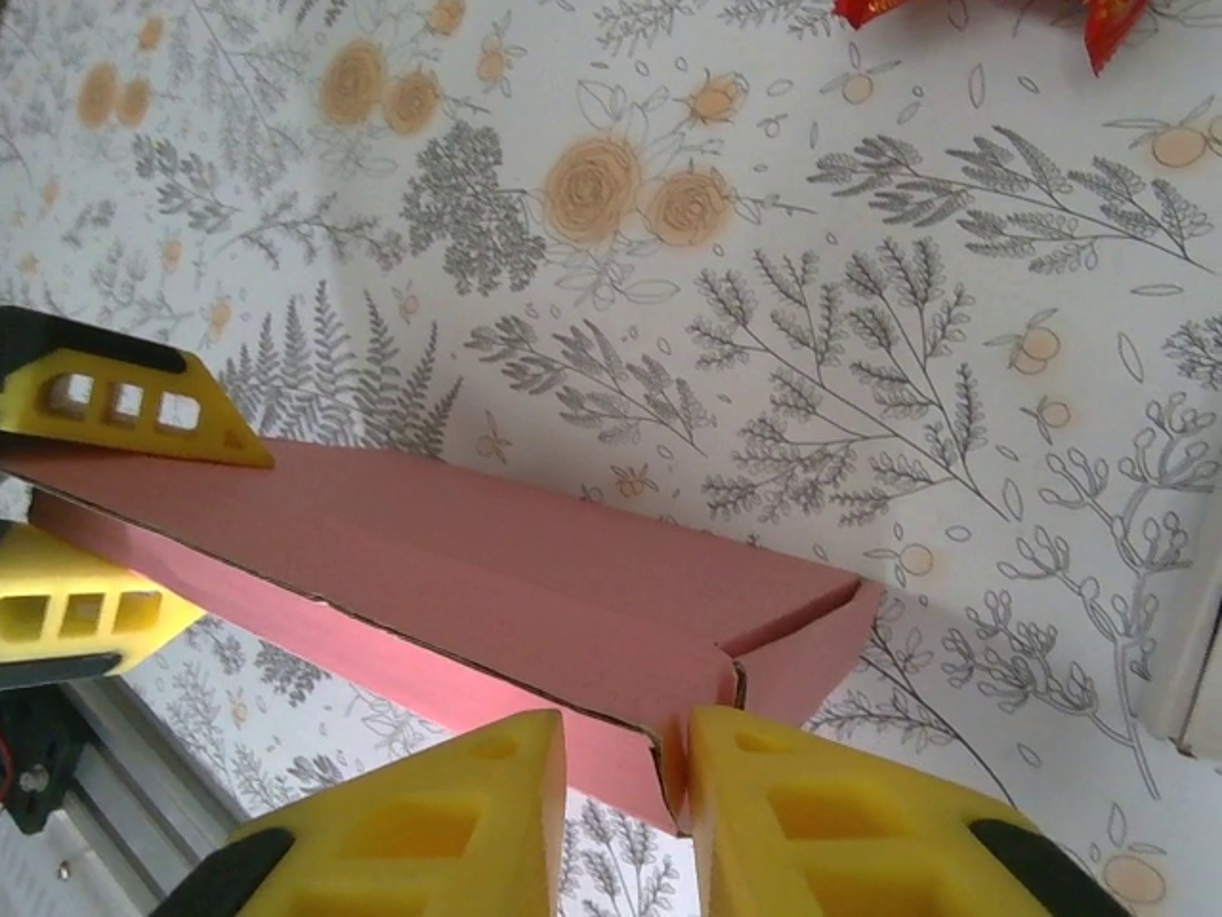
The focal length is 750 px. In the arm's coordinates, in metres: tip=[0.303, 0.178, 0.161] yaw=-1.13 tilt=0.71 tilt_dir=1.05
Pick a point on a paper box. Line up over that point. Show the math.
Paper box: pixel (472, 597)
Going straight down, the gripper lands at: (635, 736)
Error right in the image: about -0.038 m
Error up in the image: about 0.017 m
Image right, in the arm's axes = (cos(yaw), sin(yaw)) = (cos(-1.13), sin(-1.13)) = (0.427, -0.904)
Image up, in the arm's axes = (-sin(yaw), cos(yaw)) = (0.904, 0.427)
Move = error right * image right + error up * image up = -0.038 * (0.427, -0.904) + 0.017 * (0.904, 0.427) = (-0.001, 0.042) m
New position = tip + move = (0.303, 0.178) + (-0.001, 0.042) = (0.302, 0.220) m
Length of the move = sqrt((-0.001)^2 + 0.042^2) = 0.042 m
Already lined up (within 0.02 m)? 0.042 >= 0.02, so no
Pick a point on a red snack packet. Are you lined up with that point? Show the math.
Red snack packet: pixel (1104, 37)
Going straight down, the gripper lands at: (635, 736)
Error right in the image: about 0.078 m
Error up in the image: about 0.150 m
Image right, in the arm's axes = (cos(yaw), sin(yaw)) = (cos(-1.13), sin(-1.13)) = (0.427, -0.904)
Image up, in the arm's axes = (-sin(yaw), cos(yaw)) = (0.904, 0.427)
Move = error right * image right + error up * image up = 0.078 * (0.427, -0.904) + 0.150 * (0.904, 0.427) = (0.169, -0.006) m
New position = tip + move = (0.303, 0.178) + (0.169, -0.006) = (0.472, 0.172) m
Length of the move = sqrt(0.169^2 + (-0.006)^2) = 0.169 m
Lined up (within 0.02 m)? 0.169 >= 0.02, so no
